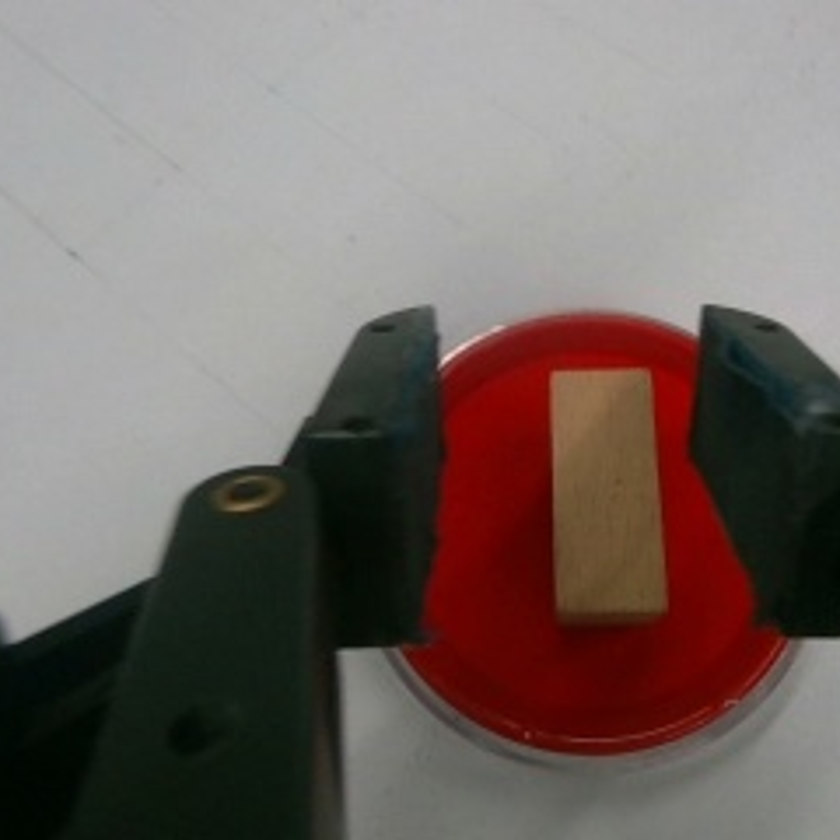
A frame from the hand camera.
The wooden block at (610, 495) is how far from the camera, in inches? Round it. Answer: 4 in
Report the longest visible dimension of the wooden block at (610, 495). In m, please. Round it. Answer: 0.03 m
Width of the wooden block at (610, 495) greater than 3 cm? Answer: no
